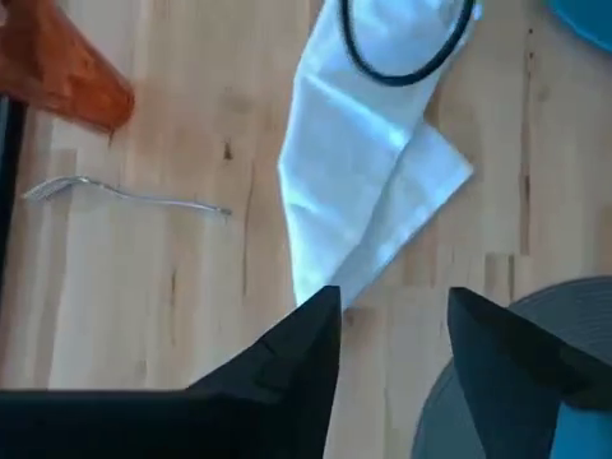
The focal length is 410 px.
Operator: how far the labelled napkin @ (372,171) from gripper fingers
Reply in plain English.
Robot: Roughly 298 millimetres.
Operator: The fork sits on which side of the fingers, left or right? Reply in plain English.
Robot: That's left.
Operator: What forward advance puts the fingertips level with the fork? Reply in plain English.
Robot: I'd say 292 millimetres.
